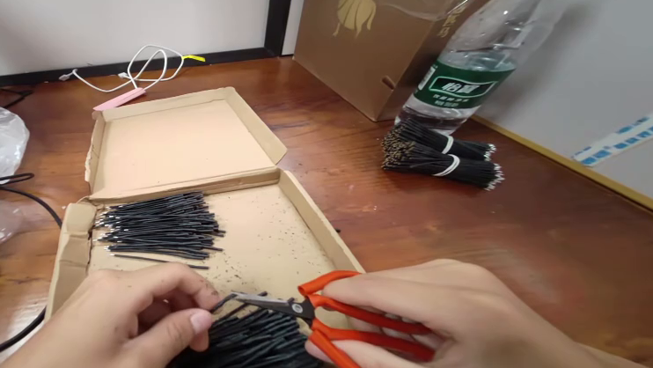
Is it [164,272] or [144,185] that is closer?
[164,272]

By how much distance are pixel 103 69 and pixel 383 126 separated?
0.542 meters

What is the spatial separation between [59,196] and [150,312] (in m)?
0.214

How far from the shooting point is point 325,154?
38.6 cm

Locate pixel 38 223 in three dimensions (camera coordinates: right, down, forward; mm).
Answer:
(-279, 65, 213)

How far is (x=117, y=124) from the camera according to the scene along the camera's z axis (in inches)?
12.94

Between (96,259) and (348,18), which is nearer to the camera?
(96,259)

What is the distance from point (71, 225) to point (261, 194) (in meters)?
0.191

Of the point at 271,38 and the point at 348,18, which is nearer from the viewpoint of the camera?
the point at 348,18

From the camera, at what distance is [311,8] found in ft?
1.642

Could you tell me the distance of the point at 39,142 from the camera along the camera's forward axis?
0.929 ft

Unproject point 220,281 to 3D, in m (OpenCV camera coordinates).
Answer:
(-0.080, 0.107, 0.233)

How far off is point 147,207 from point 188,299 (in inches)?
5.03

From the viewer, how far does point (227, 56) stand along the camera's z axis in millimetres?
553

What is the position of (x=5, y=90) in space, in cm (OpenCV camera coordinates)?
(-61.3, -24.7, 34.8)

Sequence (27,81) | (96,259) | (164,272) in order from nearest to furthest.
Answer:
(164,272) < (96,259) < (27,81)

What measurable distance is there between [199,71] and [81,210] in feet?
1.486

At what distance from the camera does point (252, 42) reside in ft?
1.849

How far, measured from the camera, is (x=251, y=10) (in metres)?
0.503

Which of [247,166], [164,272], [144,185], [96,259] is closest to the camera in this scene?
[164,272]

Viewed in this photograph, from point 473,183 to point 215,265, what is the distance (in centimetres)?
28.6

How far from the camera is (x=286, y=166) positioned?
0.352 m

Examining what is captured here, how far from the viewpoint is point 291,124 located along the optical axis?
419 millimetres
